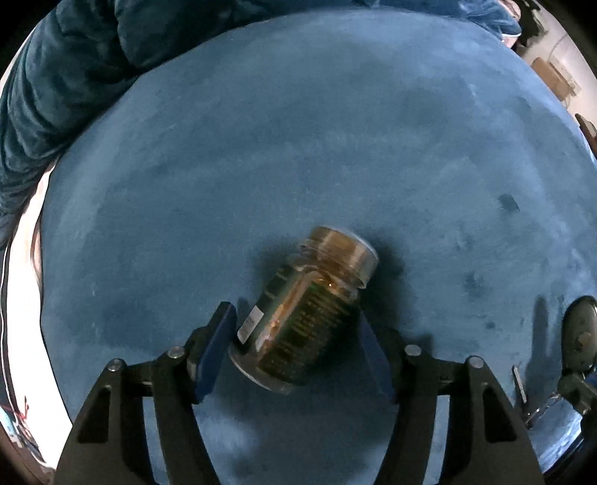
**How far is the spot at (293, 156) from where the picture was taken?
(A) 0.155 m
(B) 0.248 m
(C) 0.396 m
(D) 0.097 m**
A

**Which lies at a shorter distance from the camera: the spot at (367, 318) or the spot at (397, 220)?
(A) the spot at (367, 318)
(B) the spot at (397, 220)**
A

**whether the spot at (293, 138) is farther from the viewer than the spot at (366, 259)
(A) No
(B) Yes**
B

**Judge whether the spot at (145, 312) lies more than 0.07 m away from the camera.
(A) Yes
(B) No**
A

